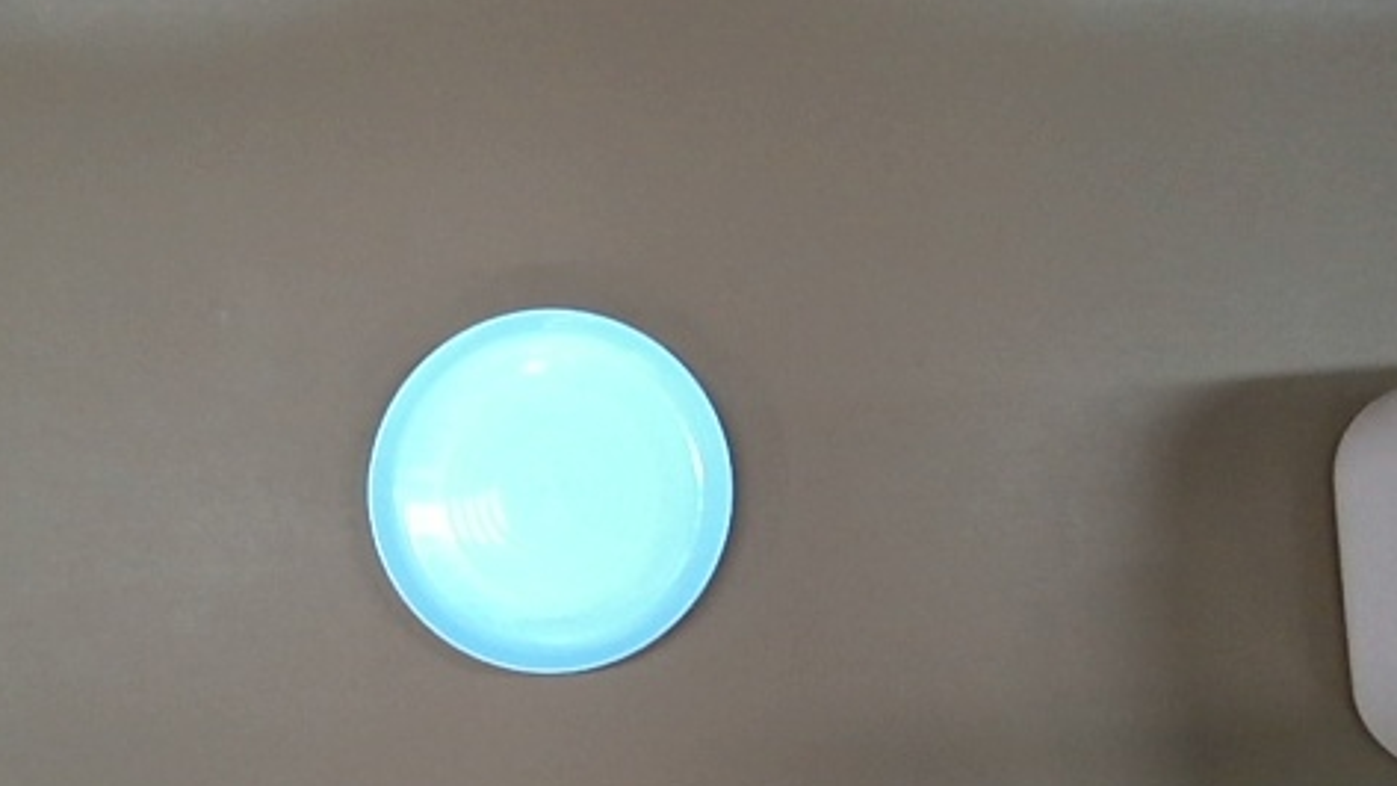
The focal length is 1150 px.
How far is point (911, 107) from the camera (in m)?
0.608
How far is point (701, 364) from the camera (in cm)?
60.4
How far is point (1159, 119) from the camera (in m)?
0.605
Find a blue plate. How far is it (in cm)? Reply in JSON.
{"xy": [553, 468], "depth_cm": 59.7}
